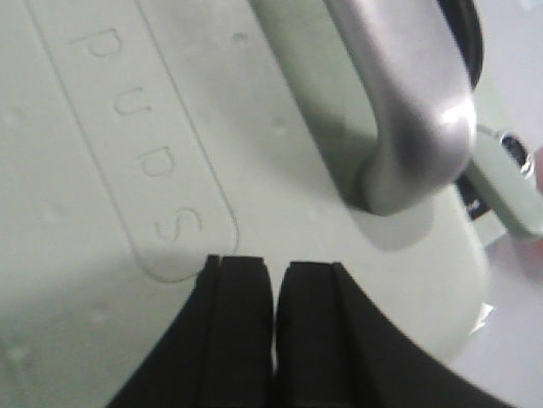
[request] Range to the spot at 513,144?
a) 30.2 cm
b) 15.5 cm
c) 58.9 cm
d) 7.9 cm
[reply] a
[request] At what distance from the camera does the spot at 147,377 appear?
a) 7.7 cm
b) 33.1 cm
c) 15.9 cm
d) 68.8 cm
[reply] a
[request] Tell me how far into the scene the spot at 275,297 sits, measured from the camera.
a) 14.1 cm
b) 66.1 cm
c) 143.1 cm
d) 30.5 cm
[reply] a
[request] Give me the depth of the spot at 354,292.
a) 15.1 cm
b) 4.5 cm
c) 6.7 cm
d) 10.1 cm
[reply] d
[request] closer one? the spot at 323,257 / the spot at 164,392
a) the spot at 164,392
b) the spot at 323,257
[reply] a
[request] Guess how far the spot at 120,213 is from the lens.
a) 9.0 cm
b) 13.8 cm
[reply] b
